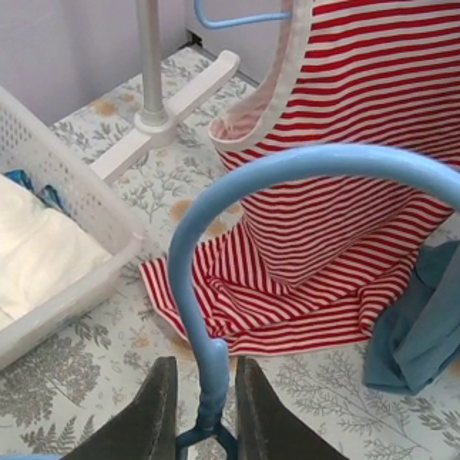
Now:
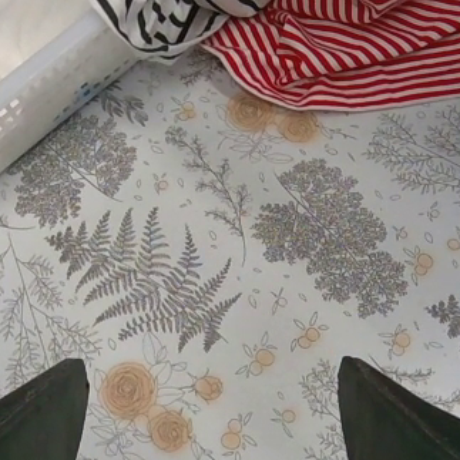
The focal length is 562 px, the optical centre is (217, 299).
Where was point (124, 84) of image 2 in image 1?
[94, 315]
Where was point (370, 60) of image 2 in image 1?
[280, 319]
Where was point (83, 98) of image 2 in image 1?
[62, 325]
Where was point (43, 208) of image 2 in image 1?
[20, 410]
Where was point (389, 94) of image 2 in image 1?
[294, 343]
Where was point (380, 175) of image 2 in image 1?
[284, 400]
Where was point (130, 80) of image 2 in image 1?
[99, 312]
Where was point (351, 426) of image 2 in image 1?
on the gripper
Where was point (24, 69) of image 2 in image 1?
[30, 316]
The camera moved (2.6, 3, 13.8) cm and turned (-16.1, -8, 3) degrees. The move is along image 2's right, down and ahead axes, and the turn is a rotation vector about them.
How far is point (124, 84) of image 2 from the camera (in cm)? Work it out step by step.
Match in image 1: (94, 315)
Lens distortion: small
Corrected for the turn = (94, 315) rotated by (16.1, 8, -3) degrees = (169, 160)
Shift in y = 160 − 84 = 76 px
Pixels from centre = 160 − 299 = -139 px
Depth = (focal length × move down − pixels from centre × move ahead) ÷ shift = (562 × 3 − (-139) × 13.8) ÷ 76 = (1686 − (-1918.2)) ÷ 76 = 3604.2 ÷ 76 = 47.4 cm
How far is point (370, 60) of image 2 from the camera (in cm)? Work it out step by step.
Match in image 1: (280, 319)
Lens distortion: small
Corrected for the turn = (280, 319) rotated by (16.1, 8, -3) degrees = (362, 151)
Shift in y = 151 − 60 = 91 px
Pixels from centre = 151 − 299 = -148 px
Depth = (focal length × move down − pixels from centre × move ahead) ÷ shift = (562 × 3 − (-148) × 13.8) ÷ 91 = (1686 − (-2042.4)) ÷ 91 = 3728.4 ÷ 91 = 41.0 cm
